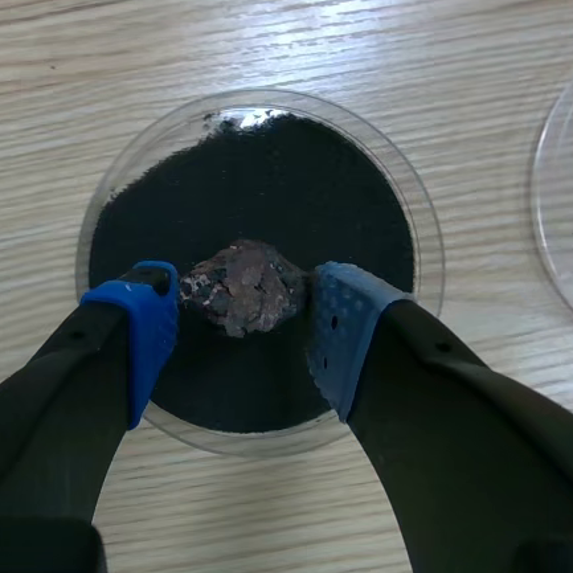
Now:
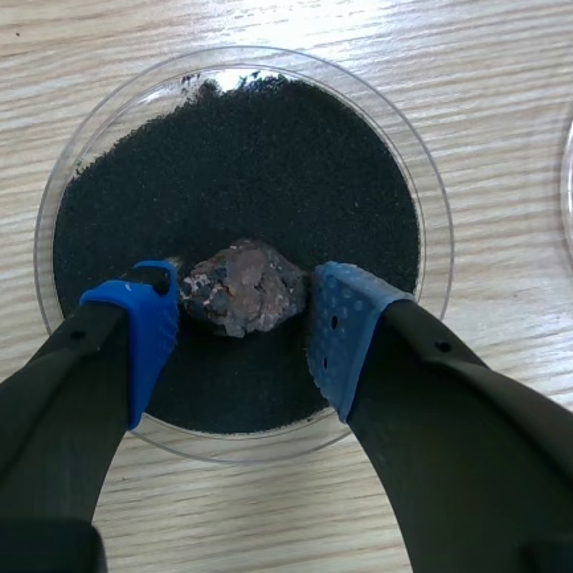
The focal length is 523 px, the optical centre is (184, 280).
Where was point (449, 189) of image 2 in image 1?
[435, 202]
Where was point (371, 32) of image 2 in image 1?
[360, 66]
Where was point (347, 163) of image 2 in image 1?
[342, 179]
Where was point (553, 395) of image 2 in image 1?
[532, 388]
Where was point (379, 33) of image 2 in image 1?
[367, 67]
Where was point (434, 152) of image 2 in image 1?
[419, 170]
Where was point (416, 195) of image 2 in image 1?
[406, 207]
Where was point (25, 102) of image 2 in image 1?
[58, 126]
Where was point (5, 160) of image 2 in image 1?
[40, 176]
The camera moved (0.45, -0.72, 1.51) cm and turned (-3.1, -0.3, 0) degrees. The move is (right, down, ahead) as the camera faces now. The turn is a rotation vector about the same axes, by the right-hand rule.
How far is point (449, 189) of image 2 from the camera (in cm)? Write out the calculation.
In image 1: (435, 202)
Lens distortion: small
With the camera's turn undone = (435, 202) rotated by (3.1, 0.3, 0) degrees = (441, 173)
Shift in y = 173 − 189 = -16 px
Pixels from centre = 173 − 280 = -107 px
Depth = (focal length × move down − pixels from centre × move ahead) / shift = (523 × (-0.72) − (-107) × 1.51) / (-16) = (-376.56 − (-161.57)) / (-16) = -214.99 / (-16) = 13.4 cm
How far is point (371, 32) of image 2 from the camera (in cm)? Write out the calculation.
In image 1: (360, 66)
Lens distortion: small
With the camera's turn undone = (360, 66) rotated by (3.1, 0.3, 0) degrees = (367, 32)
Shift in x = 367 − 371 = -4 px, too small to triangulate
Depth by eye ≈ 12.7 cm
